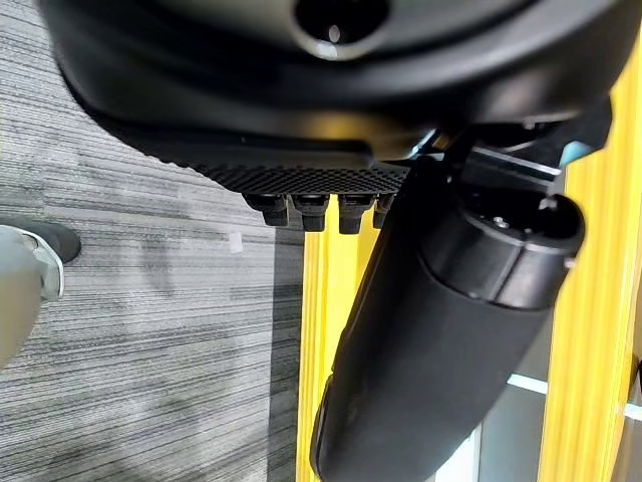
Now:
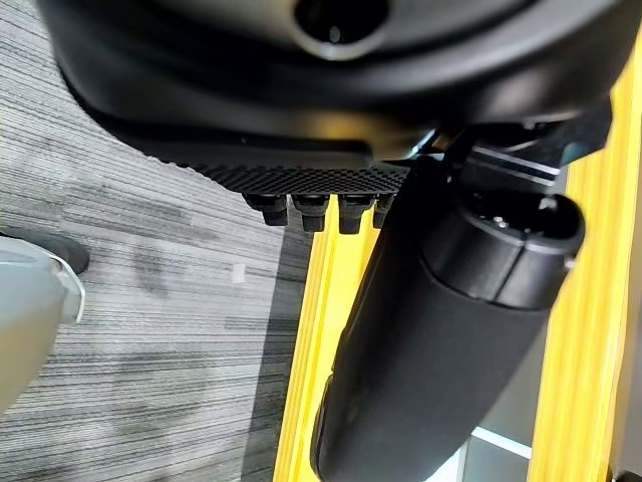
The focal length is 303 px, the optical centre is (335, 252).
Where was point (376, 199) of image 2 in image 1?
on the gripper
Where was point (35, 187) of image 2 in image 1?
[10, 174]
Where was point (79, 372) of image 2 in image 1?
[94, 355]
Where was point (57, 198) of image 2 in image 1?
[35, 183]
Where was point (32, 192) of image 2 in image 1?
[8, 179]
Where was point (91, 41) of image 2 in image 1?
on the gripper
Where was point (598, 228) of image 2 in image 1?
hidden
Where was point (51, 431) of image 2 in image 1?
[77, 414]
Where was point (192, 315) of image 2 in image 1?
[196, 289]
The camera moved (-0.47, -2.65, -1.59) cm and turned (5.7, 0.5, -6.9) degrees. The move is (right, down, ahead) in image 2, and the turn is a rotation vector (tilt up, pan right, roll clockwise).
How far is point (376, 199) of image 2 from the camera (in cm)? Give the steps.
Match in image 1: it moves with the camera, so can't triangulate
Estimated depth ≈ 14.6 cm
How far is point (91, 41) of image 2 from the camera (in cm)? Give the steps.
Match in image 1: it moves with the camera, so can't triangulate
Estimated depth ≈ 4.4 cm
